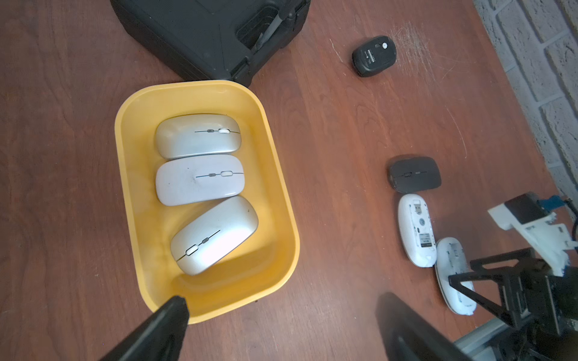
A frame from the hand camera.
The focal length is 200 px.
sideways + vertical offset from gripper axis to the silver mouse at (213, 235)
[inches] Left: 3 inches, then down: 3 inches.
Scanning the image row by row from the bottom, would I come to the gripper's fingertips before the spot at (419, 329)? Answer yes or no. No.
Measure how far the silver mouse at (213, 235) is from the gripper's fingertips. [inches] 7 inches.
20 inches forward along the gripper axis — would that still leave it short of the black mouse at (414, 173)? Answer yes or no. No.
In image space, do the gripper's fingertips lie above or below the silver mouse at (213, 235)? Below.
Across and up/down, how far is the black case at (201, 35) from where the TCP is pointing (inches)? Left: 4 inches, then up: 5 inches.
